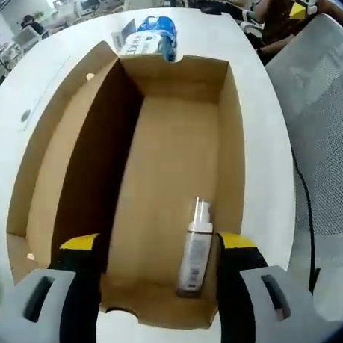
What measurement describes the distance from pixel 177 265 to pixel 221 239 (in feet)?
0.375

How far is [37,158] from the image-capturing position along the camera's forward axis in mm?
200

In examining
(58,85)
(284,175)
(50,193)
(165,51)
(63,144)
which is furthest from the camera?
(58,85)

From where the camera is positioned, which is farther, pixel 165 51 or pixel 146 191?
pixel 165 51

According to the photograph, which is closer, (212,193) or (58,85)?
(212,193)

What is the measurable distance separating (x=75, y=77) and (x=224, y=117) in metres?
0.257

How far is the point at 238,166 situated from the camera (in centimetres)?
13.1

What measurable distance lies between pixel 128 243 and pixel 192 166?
133mm

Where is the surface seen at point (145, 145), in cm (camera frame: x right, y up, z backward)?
(-3.7, 3.7, -22.6)

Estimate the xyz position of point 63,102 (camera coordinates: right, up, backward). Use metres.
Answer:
(-0.207, 0.135, -0.235)

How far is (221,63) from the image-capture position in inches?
6.35

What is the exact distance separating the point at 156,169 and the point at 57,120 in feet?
0.702

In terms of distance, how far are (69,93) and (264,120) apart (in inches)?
14.76

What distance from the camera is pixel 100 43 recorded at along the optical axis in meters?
0.150

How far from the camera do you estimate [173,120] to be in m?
0.238

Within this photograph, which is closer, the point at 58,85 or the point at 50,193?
the point at 50,193

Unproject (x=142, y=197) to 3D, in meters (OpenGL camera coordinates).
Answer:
(-0.037, -0.034, -0.205)

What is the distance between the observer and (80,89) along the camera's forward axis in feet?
0.736

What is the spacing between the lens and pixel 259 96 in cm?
25.8

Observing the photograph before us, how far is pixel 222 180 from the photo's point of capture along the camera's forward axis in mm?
176

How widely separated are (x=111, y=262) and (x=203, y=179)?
0.556 feet

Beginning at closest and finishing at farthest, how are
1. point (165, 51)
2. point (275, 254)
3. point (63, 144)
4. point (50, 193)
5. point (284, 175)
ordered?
point (50, 193) → point (63, 144) → point (275, 254) → point (284, 175) → point (165, 51)

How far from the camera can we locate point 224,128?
0.196 m
